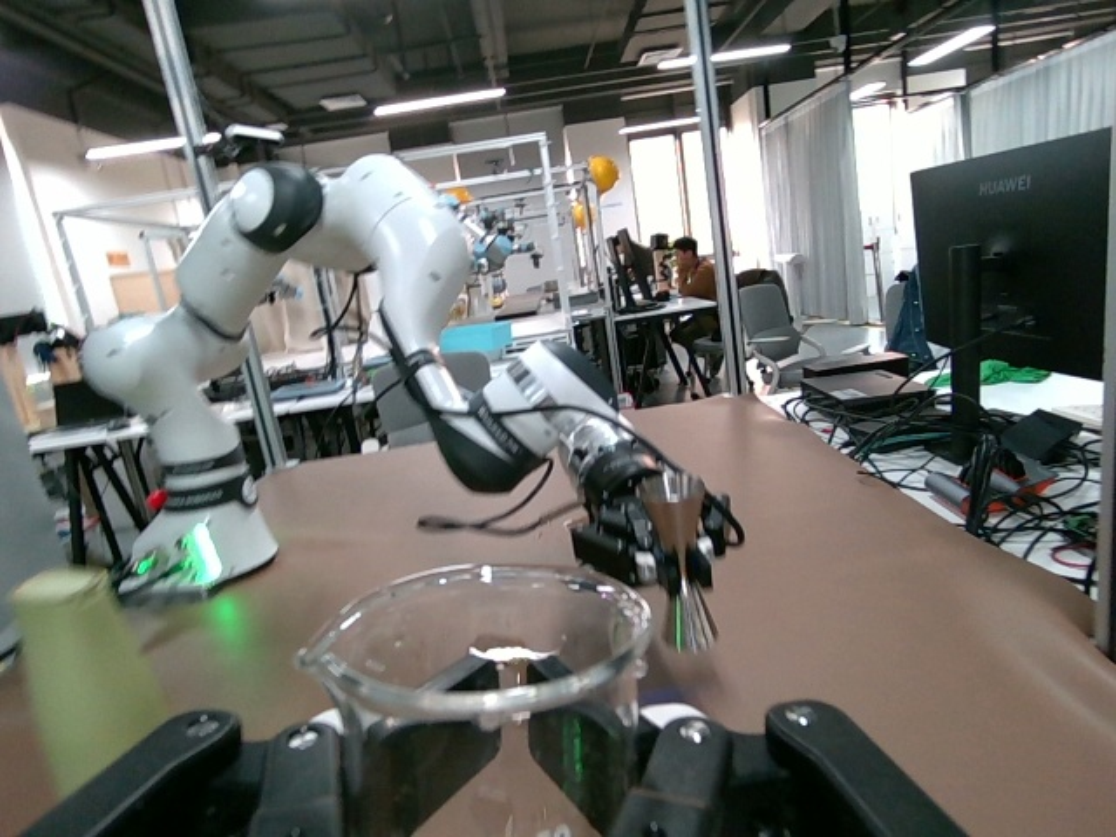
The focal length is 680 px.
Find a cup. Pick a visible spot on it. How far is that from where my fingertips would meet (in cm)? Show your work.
Where the fingertips would meet: pixel (517, 666), depth ≈ 16.4 cm
Cup: pixel (485, 733), depth ≈ 10.1 cm
Forward = object depth − fingertip depth = 10.1 − 16.4 = -6.3 cm
Right of the fingertips ≈ -0.1 cm
Down from the fingertips ≈ -1.3 cm
Distance = √(forward² + right² + down²) = √((-6.3)² + (-0.1)² + (-1.3)²) = 6.4 cm
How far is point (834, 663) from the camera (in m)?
0.606
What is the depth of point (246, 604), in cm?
91.2
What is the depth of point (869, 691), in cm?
56.3
